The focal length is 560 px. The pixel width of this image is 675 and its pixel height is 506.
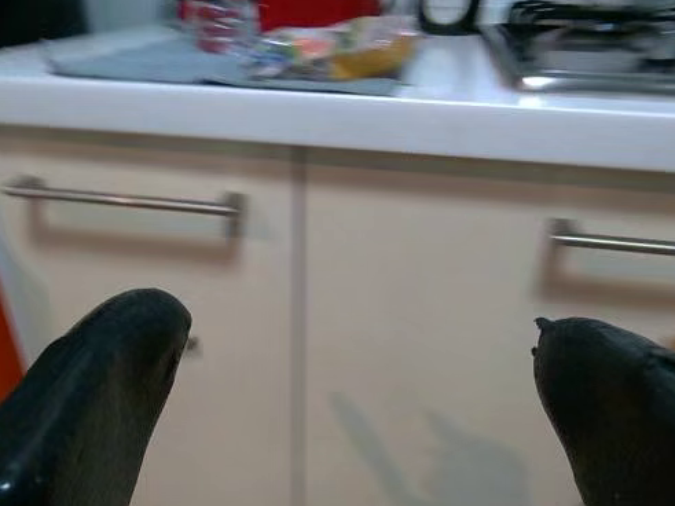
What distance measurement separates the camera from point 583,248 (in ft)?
1.342

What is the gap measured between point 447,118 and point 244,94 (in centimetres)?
14.3

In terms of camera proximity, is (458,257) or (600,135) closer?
(600,135)

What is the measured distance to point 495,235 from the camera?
42.0 centimetres

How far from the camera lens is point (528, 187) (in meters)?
0.400

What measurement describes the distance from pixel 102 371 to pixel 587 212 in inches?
15.45

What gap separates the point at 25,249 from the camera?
1.605ft

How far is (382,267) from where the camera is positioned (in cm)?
44.9

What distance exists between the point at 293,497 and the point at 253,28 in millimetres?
480

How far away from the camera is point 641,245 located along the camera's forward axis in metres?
0.390

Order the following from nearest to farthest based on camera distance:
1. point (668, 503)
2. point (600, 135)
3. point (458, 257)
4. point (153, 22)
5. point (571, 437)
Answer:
point (668, 503)
point (571, 437)
point (600, 135)
point (458, 257)
point (153, 22)

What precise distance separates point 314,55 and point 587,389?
1.181 feet

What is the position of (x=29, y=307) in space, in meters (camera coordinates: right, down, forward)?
(-0.296, 0.052, 0.518)

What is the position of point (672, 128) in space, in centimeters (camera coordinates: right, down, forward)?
(20.9, -7.7, 35.9)

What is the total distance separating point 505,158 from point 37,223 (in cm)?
38.7

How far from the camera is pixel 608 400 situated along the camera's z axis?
81 millimetres

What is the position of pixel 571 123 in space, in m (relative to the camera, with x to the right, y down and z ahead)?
(0.150, -0.083, 0.367)

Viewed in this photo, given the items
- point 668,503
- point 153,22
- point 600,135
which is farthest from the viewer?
point 153,22

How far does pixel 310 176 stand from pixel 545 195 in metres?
0.170

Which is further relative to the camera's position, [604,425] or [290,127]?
[290,127]

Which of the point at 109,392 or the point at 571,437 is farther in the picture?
the point at 571,437

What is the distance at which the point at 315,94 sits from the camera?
1.286 feet

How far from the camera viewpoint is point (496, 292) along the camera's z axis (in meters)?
0.441
